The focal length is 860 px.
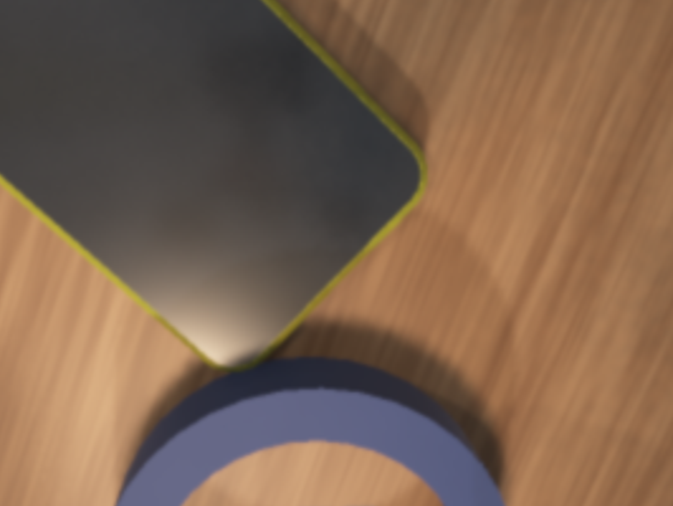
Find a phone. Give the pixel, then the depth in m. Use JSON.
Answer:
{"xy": [69, 26], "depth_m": 0.190}

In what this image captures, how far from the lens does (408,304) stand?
21.7 cm

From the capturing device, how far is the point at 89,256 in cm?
20.0

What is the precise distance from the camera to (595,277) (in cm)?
22.0

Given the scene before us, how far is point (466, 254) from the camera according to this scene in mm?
216

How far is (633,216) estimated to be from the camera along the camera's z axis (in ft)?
0.714
